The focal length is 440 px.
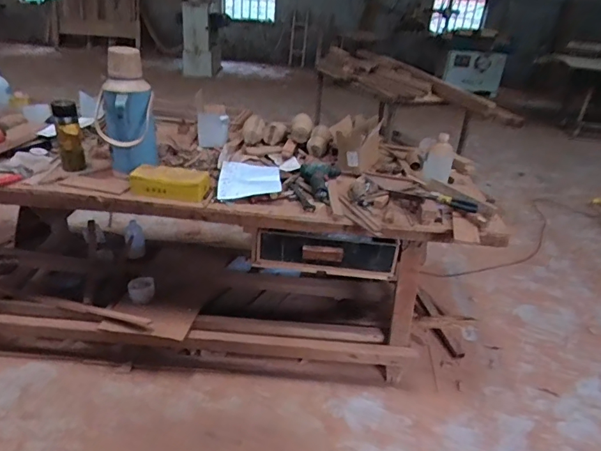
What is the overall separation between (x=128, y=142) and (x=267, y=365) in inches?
37.63

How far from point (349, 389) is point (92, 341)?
980 mm

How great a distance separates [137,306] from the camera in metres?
1.734

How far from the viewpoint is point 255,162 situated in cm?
170.3

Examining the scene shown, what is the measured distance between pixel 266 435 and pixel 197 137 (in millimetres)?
1247

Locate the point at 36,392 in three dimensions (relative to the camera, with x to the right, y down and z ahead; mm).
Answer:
(-937, 591, 1551)

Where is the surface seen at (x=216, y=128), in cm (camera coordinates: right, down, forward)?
(-34.5, -39.6, 179.0)

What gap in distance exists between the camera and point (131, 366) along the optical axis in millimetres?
1668

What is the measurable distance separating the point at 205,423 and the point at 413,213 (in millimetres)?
998

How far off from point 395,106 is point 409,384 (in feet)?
5.674

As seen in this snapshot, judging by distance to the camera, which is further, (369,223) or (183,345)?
(183,345)

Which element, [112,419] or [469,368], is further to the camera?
[469,368]

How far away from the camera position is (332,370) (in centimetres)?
168.5

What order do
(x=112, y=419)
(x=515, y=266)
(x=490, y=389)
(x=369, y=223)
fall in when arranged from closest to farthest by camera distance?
(x=369, y=223) → (x=112, y=419) → (x=490, y=389) → (x=515, y=266)

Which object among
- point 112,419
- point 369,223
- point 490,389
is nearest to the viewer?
point 369,223

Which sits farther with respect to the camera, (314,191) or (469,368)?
(469,368)

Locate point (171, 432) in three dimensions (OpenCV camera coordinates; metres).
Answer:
(-0.430, 0.691, 1.459)

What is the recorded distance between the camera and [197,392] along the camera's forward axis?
1594mm

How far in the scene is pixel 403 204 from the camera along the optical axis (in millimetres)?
1442

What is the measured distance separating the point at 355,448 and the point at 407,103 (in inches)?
79.25

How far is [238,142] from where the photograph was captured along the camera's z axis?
5.823 feet

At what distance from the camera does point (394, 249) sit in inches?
54.19

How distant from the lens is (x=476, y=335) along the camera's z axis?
185.8 centimetres
